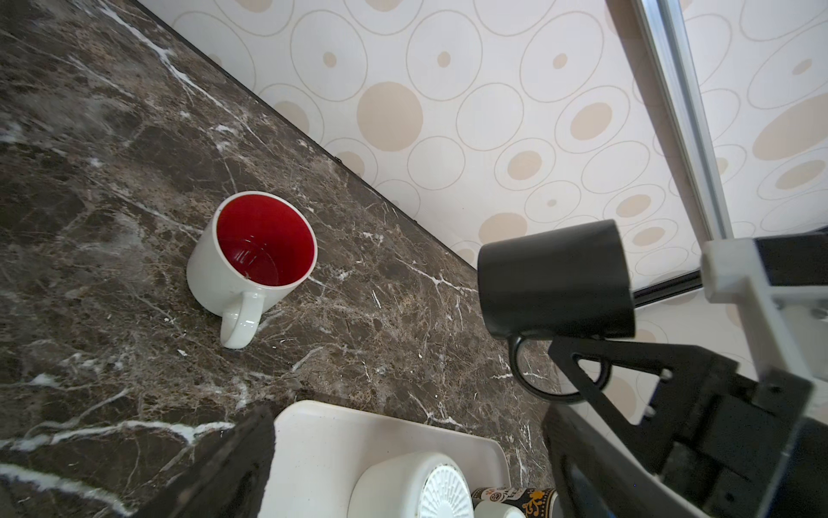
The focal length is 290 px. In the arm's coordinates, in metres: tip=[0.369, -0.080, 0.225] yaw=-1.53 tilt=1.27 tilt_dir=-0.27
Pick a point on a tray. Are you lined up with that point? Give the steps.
Tray: pixel (332, 441)
Spot straight below the gripper: (201, 473)
Gap right in the image: about 0.104 m
Gap up in the image: about 0.029 m
Image right, in the arm's axes = (cos(yaw), sin(yaw)) = (cos(-1.53), sin(-1.53)) = (0.041, -0.999)
Image up, in the arm's axes = (-sin(yaw), cos(yaw)) = (0.999, 0.041)
Move = gap right * image right + gap up * image up = 0.104 * (0.041, -0.999) + 0.029 * (0.999, 0.041) = (0.033, -0.103) m
Target = tip + move = (0.369, -0.080) + (0.033, -0.103) = (0.402, -0.183) m
Length of the move = sqrt(0.033^2 + (-0.103)^2) = 0.108 m
Lined up (within 0.02 m)? 0.108 >= 0.02, so no
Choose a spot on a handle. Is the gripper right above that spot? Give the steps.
Handle: pixel (243, 314)
Spot straight below the gripper: (201, 473)
Gap right in the image: about -0.025 m, after correcting for the viewing angle (in raw pixels, the point is right of the landing spot)
Gap up in the image: about 0.088 m
Image right, in the arm's axes = (cos(yaw), sin(yaw)) = (cos(-1.53), sin(-1.53)) = (0.041, -0.999)
Image up, in the arm's axes = (-sin(yaw), cos(yaw)) = (0.999, 0.041)
Move = gap right * image right + gap up * image up = -0.025 * (0.041, -0.999) + 0.088 * (0.999, 0.041) = (0.087, 0.029) m
Target = tip + move = (0.369, -0.080) + (0.087, 0.029) = (0.456, -0.051) m
Length of the move = sqrt(0.087^2 + 0.029^2) = 0.092 m
Lined up (within 0.02 m)? 0.092 >= 0.02, so no
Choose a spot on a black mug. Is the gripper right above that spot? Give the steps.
Black mug: pixel (553, 279)
Spot straight below the gripper: (201, 473)
Gap right in the image: about 0.110 m
Gap up in the image: about 0.094 m
Image right, in the arm's axes = (cos(yaw), sin(yaw)) = (cos(-1.53), sin(-1.53)) = (0.041, -0.999)
Image up, in the arm's axes = (-sin(yaw), cos(yaw)) = (0.999, 0.041)
Move = gap right * image right + gap up * image up = 0.110 * (0.041, -0.999) + 0.094 * (0.999, 0.041) = (0.098, -0.106) m
Target = tip + move = (0.369, -0.080) + (0.098, -0.106) = (0.467, -0.186) m
Length of the move = sqrt(0.098^2 + (-0.106)^2) = 0.144 m
Lined up (within 0.02 m)? 0.144 >= 0.02, so no
